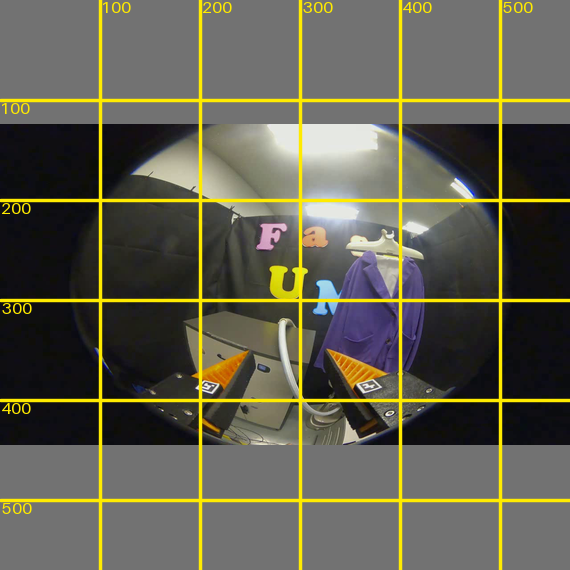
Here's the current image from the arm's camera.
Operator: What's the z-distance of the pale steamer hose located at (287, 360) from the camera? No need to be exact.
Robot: approx. 353 millimeters
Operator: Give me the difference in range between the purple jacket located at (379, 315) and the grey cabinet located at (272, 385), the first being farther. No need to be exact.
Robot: approx. 92 millimeters
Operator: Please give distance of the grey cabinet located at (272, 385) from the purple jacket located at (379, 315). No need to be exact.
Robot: approx. 487 millimeters
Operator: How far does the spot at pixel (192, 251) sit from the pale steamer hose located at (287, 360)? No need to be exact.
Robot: approx. 1085 millimeters
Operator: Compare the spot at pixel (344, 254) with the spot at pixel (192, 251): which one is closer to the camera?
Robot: the spot at pixel (192, 251)
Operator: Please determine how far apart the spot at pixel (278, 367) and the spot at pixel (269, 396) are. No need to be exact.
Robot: approx. 199 millimeters
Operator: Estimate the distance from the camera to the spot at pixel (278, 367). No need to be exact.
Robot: approx. 374 millimeters
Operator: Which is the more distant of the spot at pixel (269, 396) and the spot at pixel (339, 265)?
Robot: the spot at pixel (339, 265)
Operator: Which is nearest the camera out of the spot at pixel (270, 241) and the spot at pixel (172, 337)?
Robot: the spot at pixel (172, 337)
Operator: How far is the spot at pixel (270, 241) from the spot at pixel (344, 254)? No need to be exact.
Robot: approx. 647 millimeters
